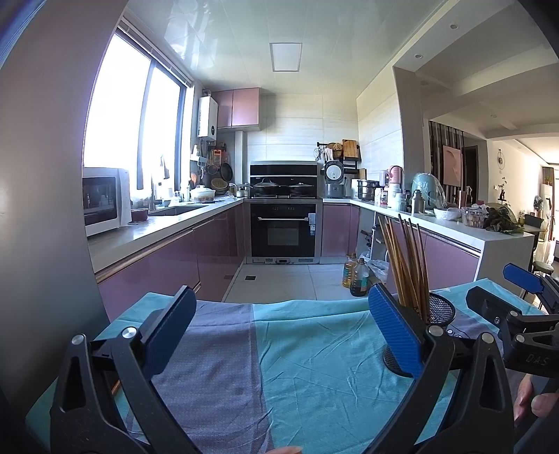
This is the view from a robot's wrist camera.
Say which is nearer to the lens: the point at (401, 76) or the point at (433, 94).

point at (401, 76)

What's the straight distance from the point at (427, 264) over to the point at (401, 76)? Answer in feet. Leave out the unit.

5.9

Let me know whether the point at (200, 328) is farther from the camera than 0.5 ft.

yes

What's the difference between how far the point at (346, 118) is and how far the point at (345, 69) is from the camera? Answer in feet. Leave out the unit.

2.9

